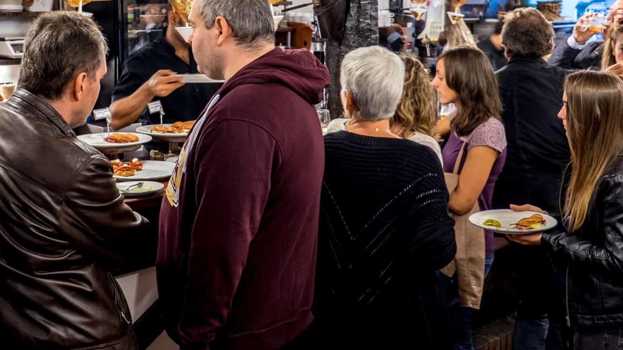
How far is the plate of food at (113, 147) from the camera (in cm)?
341.6
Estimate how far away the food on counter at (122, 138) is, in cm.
343.4
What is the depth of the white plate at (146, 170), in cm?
311.1
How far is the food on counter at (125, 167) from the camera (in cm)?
314.1
